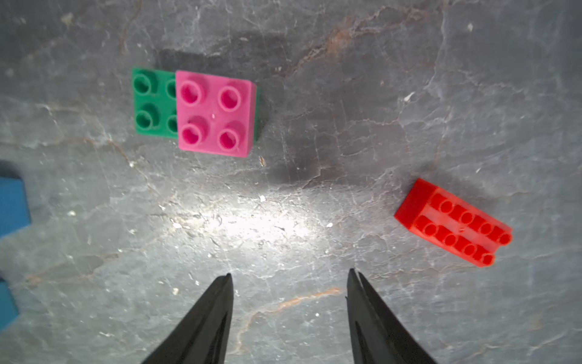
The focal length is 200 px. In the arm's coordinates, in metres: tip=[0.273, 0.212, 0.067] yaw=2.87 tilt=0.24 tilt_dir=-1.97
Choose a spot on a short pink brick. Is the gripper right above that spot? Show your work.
Short pink brick: pixel (215, 100)
Going straight down, the gripper lands at: (291, 231)
Error right in the image ≈ -0.036 m
Error up in the image ≈ 0.081 m
Image right, in the arm's axes = (cos(yaw), sin(yaw)) = (cos(2.87), sin(2.87)) = (-0.963, 0.268)
Image up, in the arm's axes = (-sin(yaw), cos(yaw)) = (-0.268, -0.963)
Move = error right · image right + error up · image up = -0.036 · (-0.963, 0.268) + 0.081 · (-0.268, -0.963) = (0.013, -0.088) m
Goal = tip + move = (0.273, 0.212) + (0.013, -0.088) = (0.286, 0.124) m
Length of the move = √(0.013² + (-0.088)²) = 0.089 m
Lined up (within 0.02 m)? 0.089 ≥ 0.02, so no
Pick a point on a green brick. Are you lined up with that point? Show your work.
Green brick: pixel (154, 84)
Going straight down, the gripper lands at: (291, 231)
Error right in the image ≈ -0.072 m
Error up in the image ≈ 0.090 m
Image right, in the arm's axes = (cos(yaw), sin(yaw)) = (cos(2.87), sin(2.87)) = (-0.963, 0.268)
Image up, in the arm's axes = (-sin(yaw), cos(yaw)) = (-0.268, -0.963)
Move = error right · image right + error up · image up = -0.072 · (-0.963, 0.268) + 0.090 · (-0.268, -0.963) = (0.045, -0.106) m
Goal = tip + move = (0.273, 0.212) + (0.045, -0.106) = (0.318, 0.106) m
Length of the move = √(0.045² + (-0.106)²) = 0.115 m
Lined up (within 0.02 m)? 0.115 ≥ 0.02, so no
